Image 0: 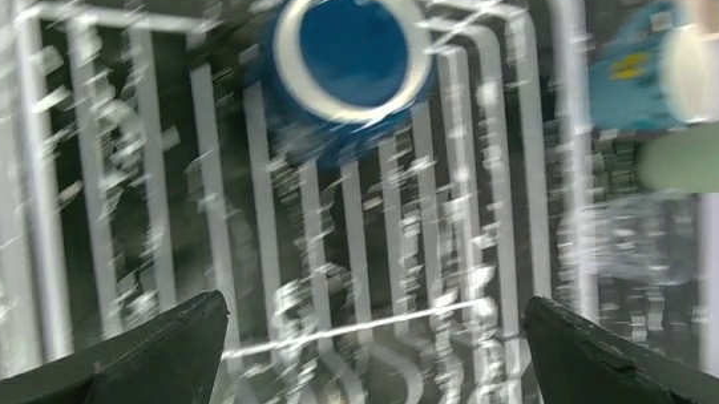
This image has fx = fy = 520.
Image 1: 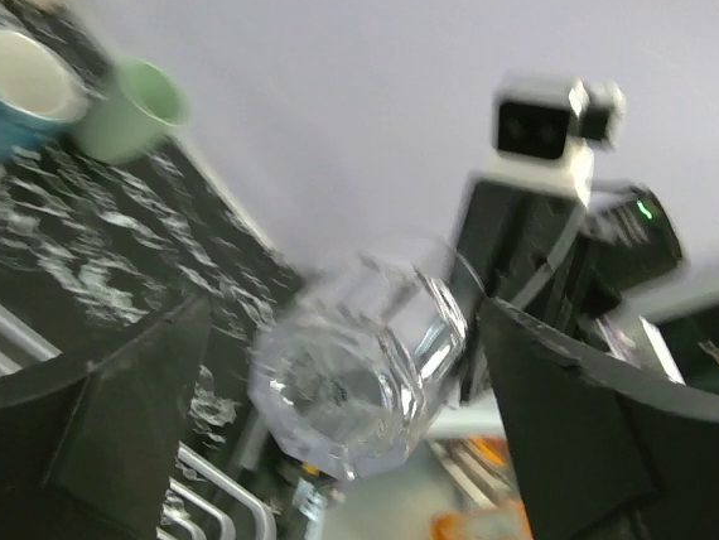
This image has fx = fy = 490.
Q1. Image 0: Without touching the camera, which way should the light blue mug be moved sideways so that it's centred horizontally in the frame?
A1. left

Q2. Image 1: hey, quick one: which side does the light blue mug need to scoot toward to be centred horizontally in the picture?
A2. right

